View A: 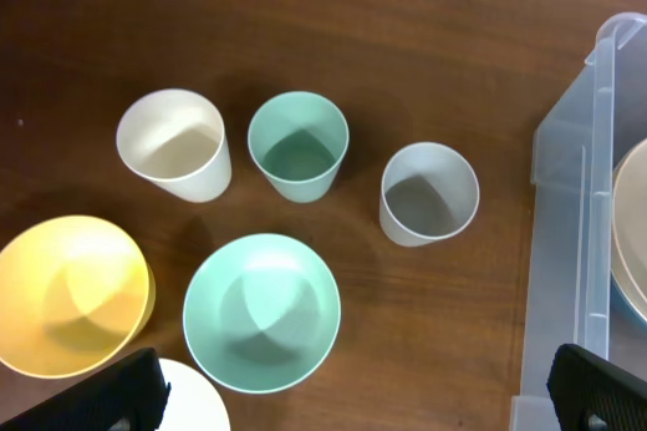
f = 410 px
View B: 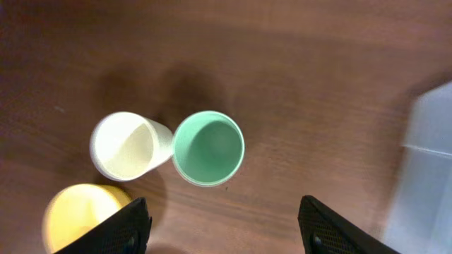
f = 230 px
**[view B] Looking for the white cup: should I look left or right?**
left

